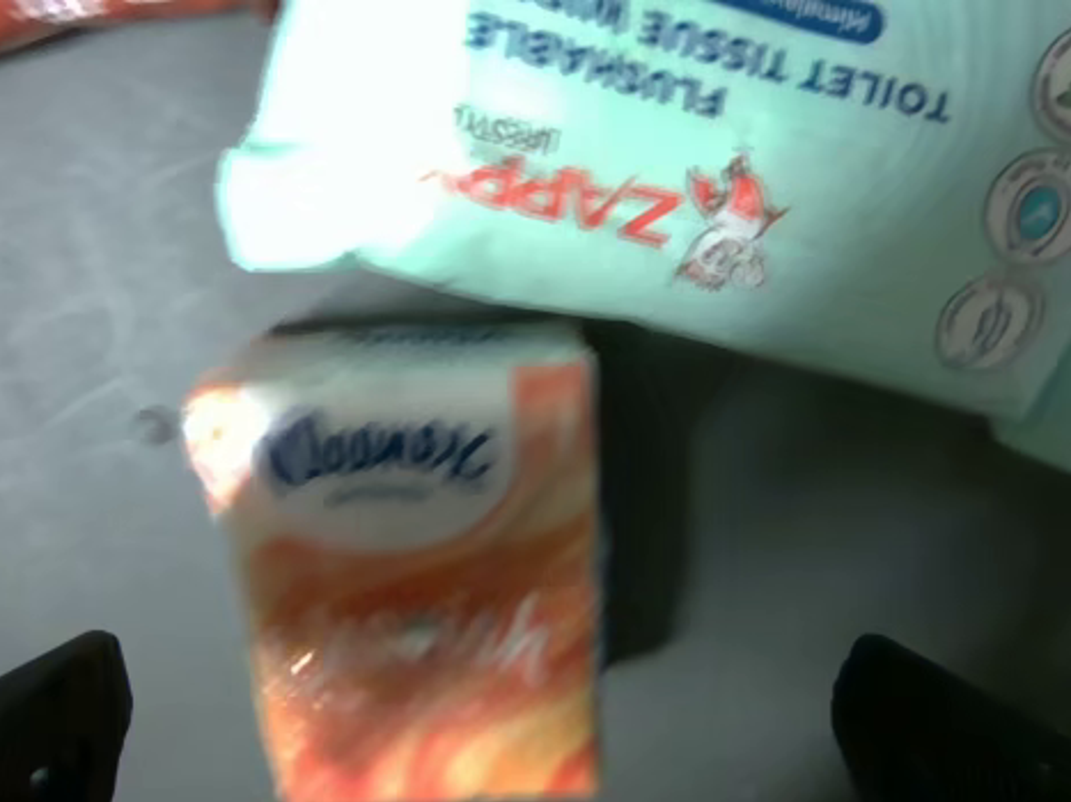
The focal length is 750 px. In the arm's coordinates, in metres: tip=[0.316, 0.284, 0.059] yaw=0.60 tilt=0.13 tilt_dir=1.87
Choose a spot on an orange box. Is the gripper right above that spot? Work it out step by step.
Orange box: at (391, 447)
Going straight down, the gripper lands at: (466, 640)
Offset right in the image ~ -0.010 m
Offset up in the image ~ 0.028 m
Image right, in the arm's axes = (cos(yaw), sin(yaw)) = (cos(0.60), sin(0.60)) = (0.825, 0.565)
Image up, in the arm's axes = (-sin(yaw), cos(yaw)) = (-0.565, 0.825)
Move = offset right * image right + offset up * image up = -0.010 * (0.825, 0.565) + 0.028 * (-0.565, 0.825) = (-0.024, 0.017) m
Goal = tip + move = (0.316, 0.284) + (-0.024, 0.017) = (0.292, 0.301) m
Length of the move = sqrt((-0.024)**2 + 0.017**2) = 0.029 m
Lined up (within 0.02 m)? 0.029 >= 0.02, so no
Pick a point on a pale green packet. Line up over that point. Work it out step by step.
Pale green packet: at (861, 186)
Going straight down, the gripper lands at: (466, 640)
Offset right in the image ~ 0.052 m
Offset up in the image ~ 0.060 m
Image right, in the arm's axes = (cos(yaw), sin(yaw)) = (cos(0.60), sin(0.60)) = (0.825, 0.565)
Image up, in the arm's axes = (-sin(yaw), cos(yaw)) = (-0.565, 0.825)
Move = offset right * image right + offset up * image up = 0.052 * (0.825, 0.565) + 0.060 * (-0.565, 0.825) = (0.009, 0.079) m
Goal = tip + move = (0.316, 0.284) + (0.009, 0.079) = (0.325, 0.363) m
Length of the move = sqrt(0.009**2 + 0.079**2) = 0.080 m
Lined up to begin with (within 0.02 m)? 0.080 >= 0.02, so no
